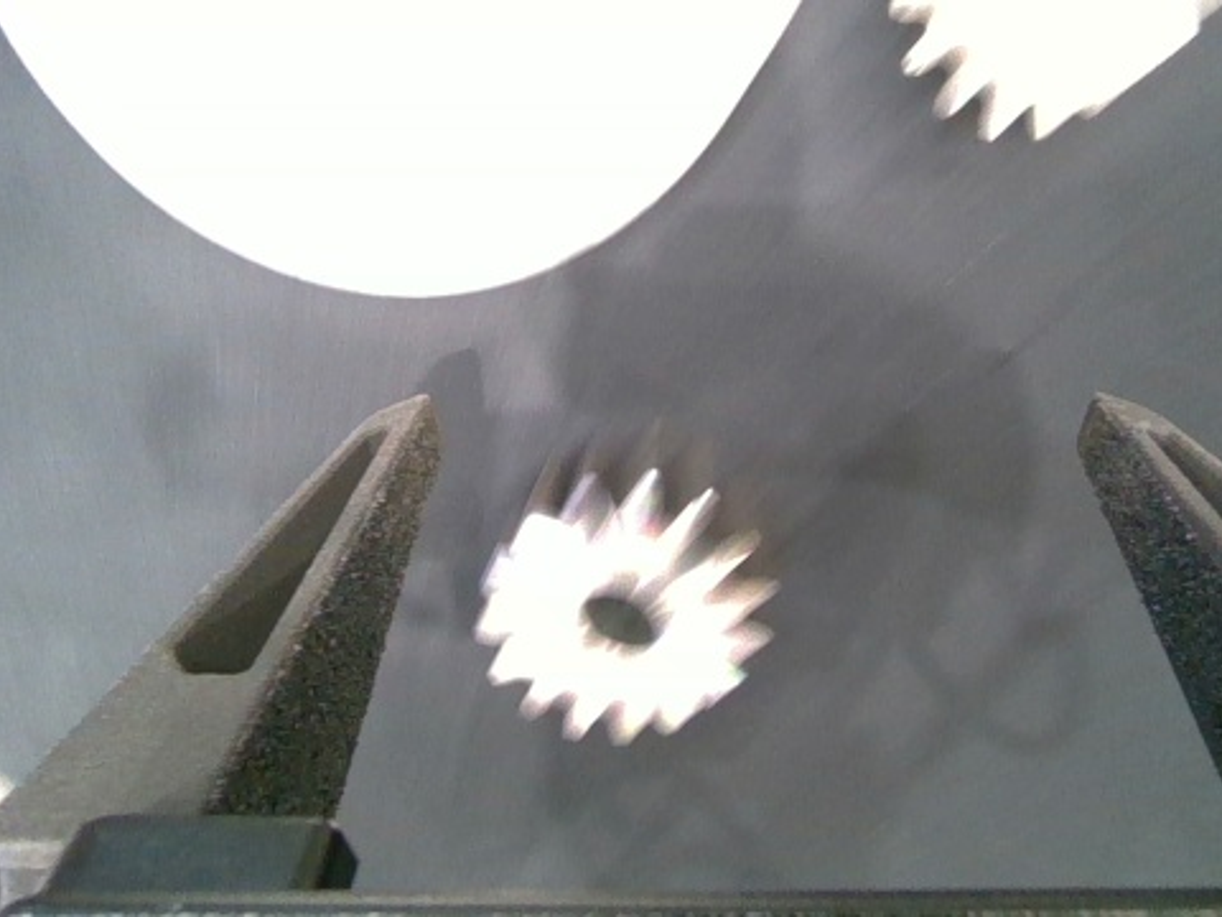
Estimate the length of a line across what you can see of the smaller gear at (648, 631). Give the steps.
Physical size ≈ 4.9 cm
Endpoints: (530, 513), (715, 699)
Apparent size = √((715 - 530)² + (699 - 513)²) = 262 px
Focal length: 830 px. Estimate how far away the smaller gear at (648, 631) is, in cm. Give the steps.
Depth = focal length · physical size / apparent size = 830 · 4.9 / 262 = 15.5 cm
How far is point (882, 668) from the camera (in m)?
0.183
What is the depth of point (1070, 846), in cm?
20.2
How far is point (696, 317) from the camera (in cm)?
15.5
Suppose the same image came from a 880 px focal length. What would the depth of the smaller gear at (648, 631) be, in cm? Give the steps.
Depth = focal length · physical size / apparent size = 880 · 4.9 / 262 = 16.5 cm
